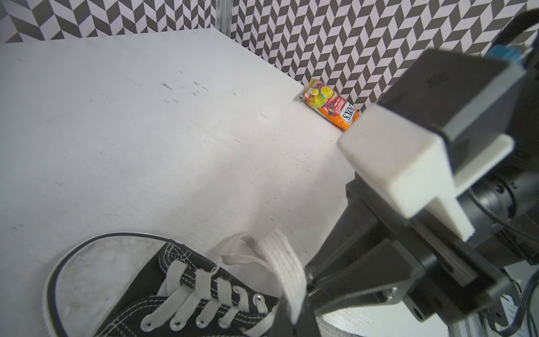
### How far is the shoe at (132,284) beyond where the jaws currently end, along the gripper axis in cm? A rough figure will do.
3

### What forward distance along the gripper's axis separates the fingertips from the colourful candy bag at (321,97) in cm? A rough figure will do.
41

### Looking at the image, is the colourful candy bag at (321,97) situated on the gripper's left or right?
right

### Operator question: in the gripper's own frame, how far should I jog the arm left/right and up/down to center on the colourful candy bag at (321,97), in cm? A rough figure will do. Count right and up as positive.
[9, 5]

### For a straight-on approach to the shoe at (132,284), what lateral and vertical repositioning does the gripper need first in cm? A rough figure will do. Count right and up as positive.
[-12, -5]

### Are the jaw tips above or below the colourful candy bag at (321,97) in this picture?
below

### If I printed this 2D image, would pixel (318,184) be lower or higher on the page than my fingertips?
higher

